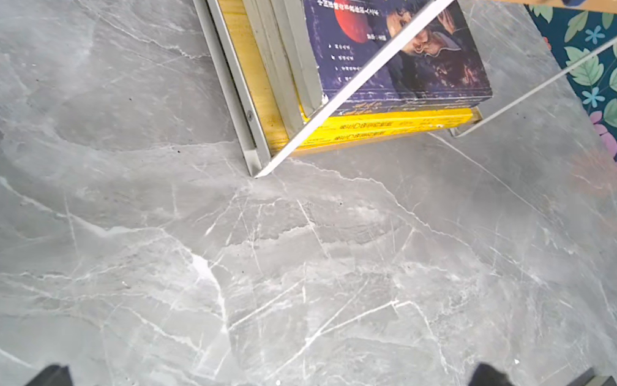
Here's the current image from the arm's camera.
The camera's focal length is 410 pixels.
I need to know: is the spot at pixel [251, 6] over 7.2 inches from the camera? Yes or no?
Yes.

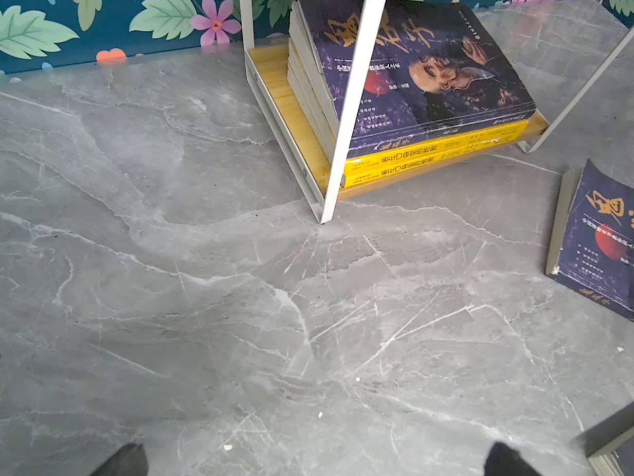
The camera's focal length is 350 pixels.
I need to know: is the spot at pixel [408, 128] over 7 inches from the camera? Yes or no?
Yes.

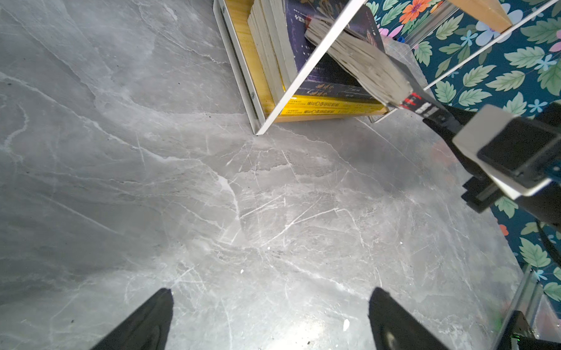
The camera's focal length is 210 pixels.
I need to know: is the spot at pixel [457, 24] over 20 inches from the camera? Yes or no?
Yes.

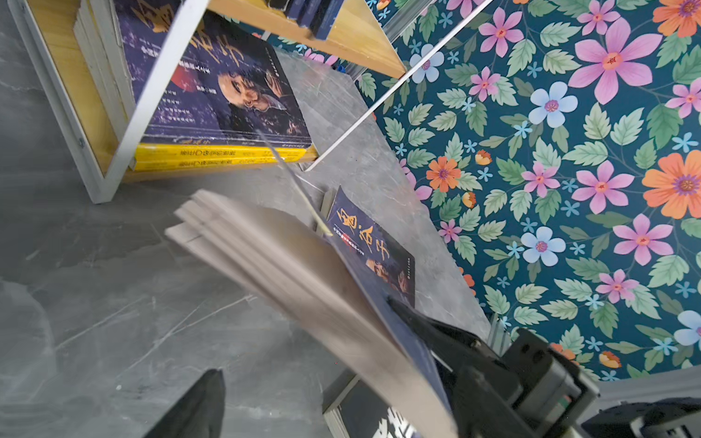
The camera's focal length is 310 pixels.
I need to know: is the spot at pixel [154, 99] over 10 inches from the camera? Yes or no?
No.

